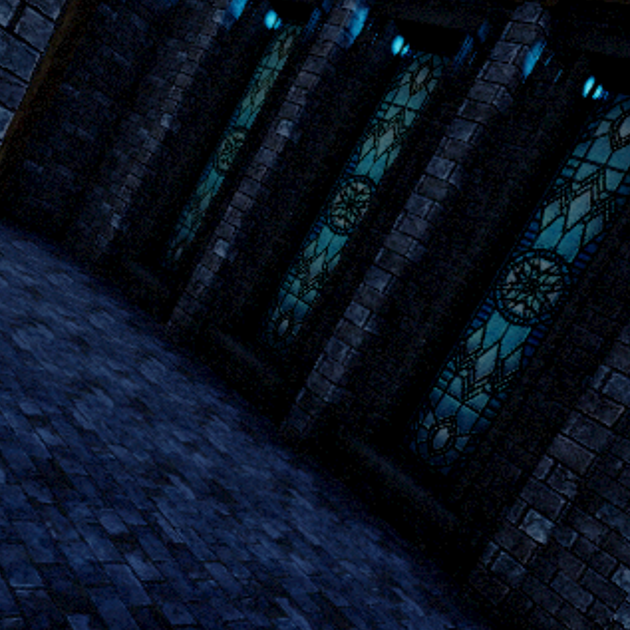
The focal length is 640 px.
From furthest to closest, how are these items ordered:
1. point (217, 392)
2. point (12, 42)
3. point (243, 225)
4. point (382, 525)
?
point (243, 225) → point (217, 392) → point (382, 525) → point (12, 42)

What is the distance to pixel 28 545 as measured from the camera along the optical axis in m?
3.41

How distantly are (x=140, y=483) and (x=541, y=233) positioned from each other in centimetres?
492

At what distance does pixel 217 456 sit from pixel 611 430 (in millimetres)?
3650

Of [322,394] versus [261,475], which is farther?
[322,394]

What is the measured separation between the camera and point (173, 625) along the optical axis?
3.34m

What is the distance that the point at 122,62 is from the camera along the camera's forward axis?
40.6 feet

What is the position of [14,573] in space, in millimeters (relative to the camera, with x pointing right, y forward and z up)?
(-1482, 3143, -1296)

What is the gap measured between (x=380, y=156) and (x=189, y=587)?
6.55 meters

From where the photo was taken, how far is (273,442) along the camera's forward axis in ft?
24.6

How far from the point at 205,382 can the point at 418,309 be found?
9.94 feet

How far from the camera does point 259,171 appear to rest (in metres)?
9.55

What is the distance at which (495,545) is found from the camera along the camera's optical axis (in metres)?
5.73

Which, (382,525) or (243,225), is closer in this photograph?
(382,525)

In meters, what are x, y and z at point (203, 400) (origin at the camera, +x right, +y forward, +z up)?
(-1.32, 7.67, -1.06)

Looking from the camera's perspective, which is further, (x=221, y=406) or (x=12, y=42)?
(x=221, y=406)

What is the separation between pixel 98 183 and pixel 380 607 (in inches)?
401

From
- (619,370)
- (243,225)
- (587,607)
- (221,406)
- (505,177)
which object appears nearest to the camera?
(587,607)

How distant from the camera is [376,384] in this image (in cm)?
747

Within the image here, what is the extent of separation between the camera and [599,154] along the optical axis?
270 inches

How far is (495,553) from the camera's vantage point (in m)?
5.70

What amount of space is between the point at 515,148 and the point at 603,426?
11.1 feet

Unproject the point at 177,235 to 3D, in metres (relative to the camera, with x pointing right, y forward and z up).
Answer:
(-2.32, 11.27, 1.30)
